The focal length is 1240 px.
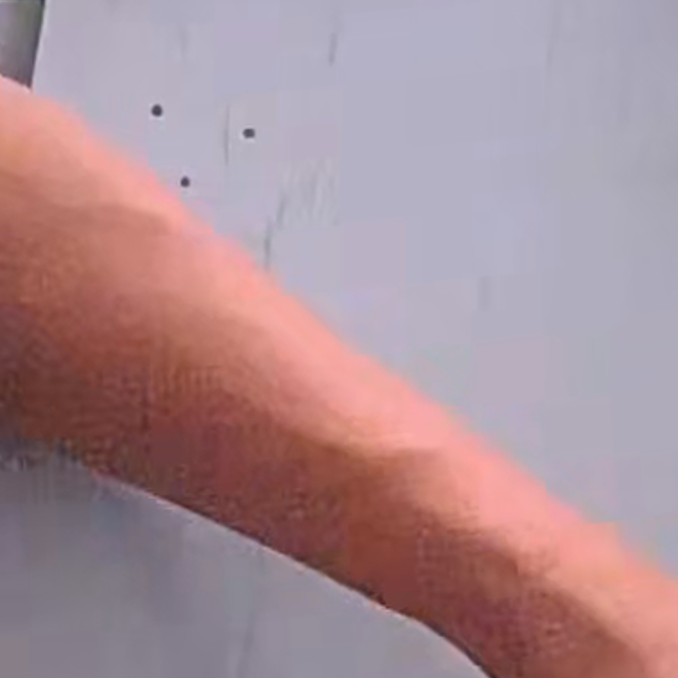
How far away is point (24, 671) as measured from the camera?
0.312 m

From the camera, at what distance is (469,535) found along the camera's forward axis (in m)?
0.230

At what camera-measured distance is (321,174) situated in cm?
42.4

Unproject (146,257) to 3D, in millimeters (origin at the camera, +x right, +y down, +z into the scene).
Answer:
(-40, -17, 255)

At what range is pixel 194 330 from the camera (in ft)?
0.822

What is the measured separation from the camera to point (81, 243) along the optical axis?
25.5 cm

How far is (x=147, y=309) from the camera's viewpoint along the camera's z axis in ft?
0.827

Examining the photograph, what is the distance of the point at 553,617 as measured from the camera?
0.227m

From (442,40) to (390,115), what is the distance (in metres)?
0.028

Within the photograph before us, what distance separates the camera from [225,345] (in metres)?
0.250

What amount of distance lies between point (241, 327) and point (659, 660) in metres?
0.101

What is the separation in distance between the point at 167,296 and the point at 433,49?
196 mm

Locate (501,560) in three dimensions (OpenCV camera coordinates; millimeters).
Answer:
(30, 41, 229)

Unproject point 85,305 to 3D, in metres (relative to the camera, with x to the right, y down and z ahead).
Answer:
(-0.053, -0.007, 0.256)

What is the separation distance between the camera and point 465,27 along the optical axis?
41.5 cm
